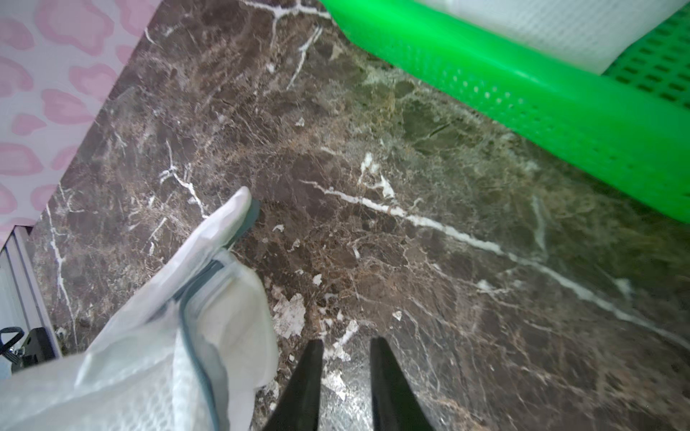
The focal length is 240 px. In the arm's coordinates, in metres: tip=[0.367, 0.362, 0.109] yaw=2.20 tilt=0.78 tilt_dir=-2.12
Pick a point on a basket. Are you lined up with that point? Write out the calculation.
Basket: at (612, 121)
Where the gripper would land if lowered vertically: (388, 319)
Offset right in the image ~ 0.094 m
Offset up in the image ~ 0.074 m
Image right, in the arm's axes = (cos(yaw), sin(yaw)) = (cos(2.20), sin(2.20)) = (-0.589, 0.808)
Image up, in the arm's axes = (-sin(yaw), cos(yaw)) = (-0.808, -0.589)
Move = offset right * image right + offset up * image up = 0.094 * (-0.589, 0.808) + 0.074 * (-0.808, -0.589) = (-0.115, 0.032) m
Goal = tip + move = (0.367, 0.362) + (-0.115, 0.032) = (0.252, 0.394) m
Length of the move = sqrt((-0.115)**2 + 0.032**2) = 0.119 m
Lined up (within 0.02 m)? 0.119 >= 0.02, so no
